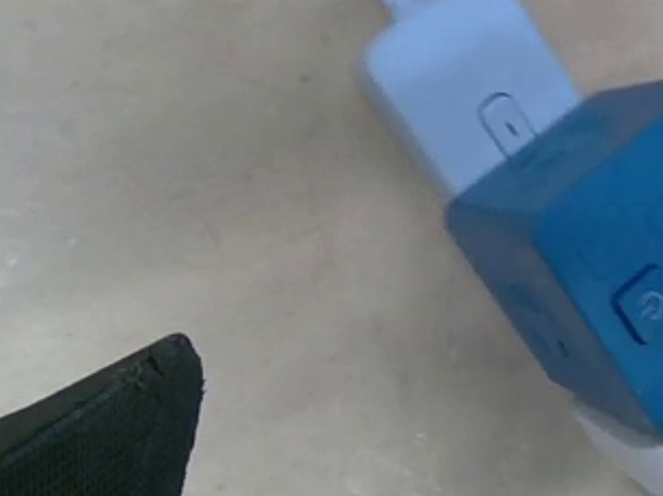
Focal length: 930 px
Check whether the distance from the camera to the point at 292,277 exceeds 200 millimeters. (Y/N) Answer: Y
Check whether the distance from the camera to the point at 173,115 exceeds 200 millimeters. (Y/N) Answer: Y
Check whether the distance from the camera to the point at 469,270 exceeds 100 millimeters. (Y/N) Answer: Y
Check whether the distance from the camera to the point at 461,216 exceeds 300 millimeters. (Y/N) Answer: N
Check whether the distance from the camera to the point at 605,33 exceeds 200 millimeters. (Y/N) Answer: Y
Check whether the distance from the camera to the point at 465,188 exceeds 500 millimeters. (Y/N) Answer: N
